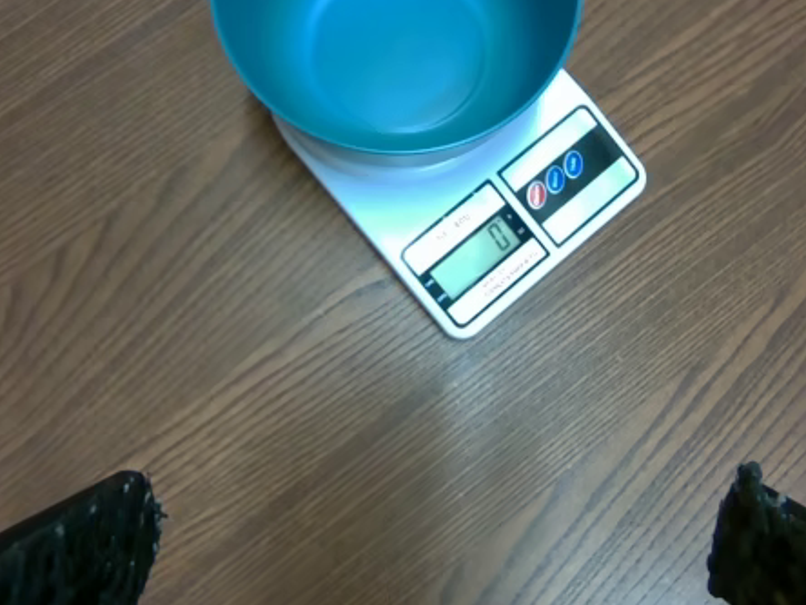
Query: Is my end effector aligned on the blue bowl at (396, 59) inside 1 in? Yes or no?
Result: No
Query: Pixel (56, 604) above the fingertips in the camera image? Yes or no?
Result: No.
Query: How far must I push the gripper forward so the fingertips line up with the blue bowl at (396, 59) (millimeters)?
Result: 278 mm or so.
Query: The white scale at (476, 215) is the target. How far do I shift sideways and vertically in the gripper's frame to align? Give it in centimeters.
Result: The gripper should go 1.7 cm to the right and 3.3 cm down.
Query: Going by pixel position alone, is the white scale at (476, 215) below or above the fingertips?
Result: The white scale at (476, 215) appears above the fingertips in the picture.
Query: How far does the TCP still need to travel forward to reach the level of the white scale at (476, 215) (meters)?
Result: 0.251 m in the pointing direction.
